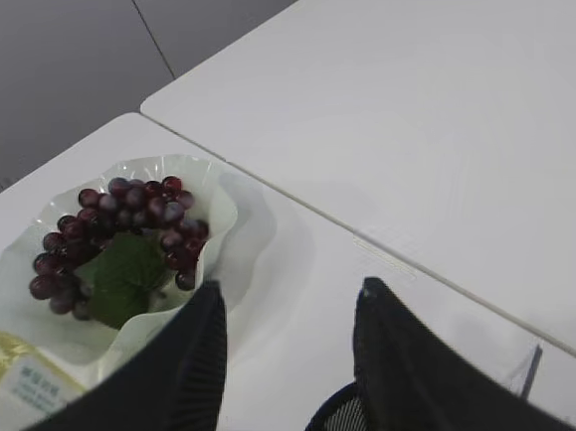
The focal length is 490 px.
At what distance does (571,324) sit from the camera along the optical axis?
11.83 inches

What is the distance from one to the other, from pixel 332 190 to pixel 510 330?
0.648 ft

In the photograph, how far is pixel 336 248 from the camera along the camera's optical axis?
402 mm

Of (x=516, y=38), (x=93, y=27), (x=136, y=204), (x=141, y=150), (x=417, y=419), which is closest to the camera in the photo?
(x=417, y=419)

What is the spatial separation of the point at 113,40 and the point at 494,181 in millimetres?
868

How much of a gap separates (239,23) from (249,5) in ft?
0.160

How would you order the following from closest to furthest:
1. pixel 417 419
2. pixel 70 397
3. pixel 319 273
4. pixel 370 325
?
pixel 417 419
pixel 370 325
pixel 70 397
pixel 319 273

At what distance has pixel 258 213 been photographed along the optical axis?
1.523ft

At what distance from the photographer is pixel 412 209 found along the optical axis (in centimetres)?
40.5

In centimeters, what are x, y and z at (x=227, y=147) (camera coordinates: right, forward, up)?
(-7.1, 56.4, 7.9)

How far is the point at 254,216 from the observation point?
461 mm

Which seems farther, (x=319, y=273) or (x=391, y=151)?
(x=391, y=151)

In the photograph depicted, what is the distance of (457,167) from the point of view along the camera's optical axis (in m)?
0.423

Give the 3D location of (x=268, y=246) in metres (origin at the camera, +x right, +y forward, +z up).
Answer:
(-0.017, 0.428, -0.027)

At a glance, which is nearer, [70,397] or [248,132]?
[70,397]

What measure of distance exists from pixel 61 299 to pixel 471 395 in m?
0.384

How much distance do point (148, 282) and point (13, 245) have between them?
14.0 cm

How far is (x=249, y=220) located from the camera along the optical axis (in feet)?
1.510

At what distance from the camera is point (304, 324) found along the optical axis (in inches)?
14.19

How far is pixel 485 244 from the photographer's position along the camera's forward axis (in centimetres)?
35.9

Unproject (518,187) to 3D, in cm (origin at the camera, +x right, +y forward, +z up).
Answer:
(18.3, 38.7, 2.3)

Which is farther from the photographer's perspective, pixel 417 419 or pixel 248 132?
pixel 248 132

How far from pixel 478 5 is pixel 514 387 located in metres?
0.511
